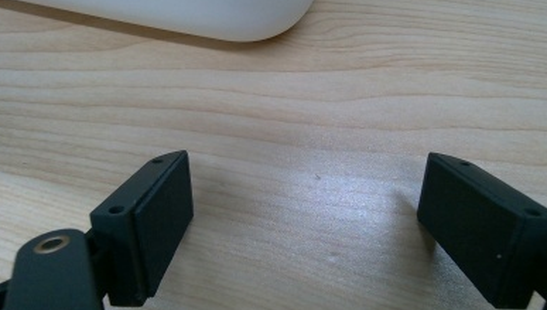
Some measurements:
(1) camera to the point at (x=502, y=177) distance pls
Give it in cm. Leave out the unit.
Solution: 10.7
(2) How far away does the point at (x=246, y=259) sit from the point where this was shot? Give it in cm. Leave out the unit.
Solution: 9.5
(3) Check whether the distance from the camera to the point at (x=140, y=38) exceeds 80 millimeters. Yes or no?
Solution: yes
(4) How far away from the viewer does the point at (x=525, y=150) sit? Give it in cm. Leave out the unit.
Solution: 11.2
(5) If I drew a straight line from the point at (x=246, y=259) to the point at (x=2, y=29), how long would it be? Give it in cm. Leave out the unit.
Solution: 15.8
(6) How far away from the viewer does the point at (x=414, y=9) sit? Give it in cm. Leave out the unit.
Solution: 15.2
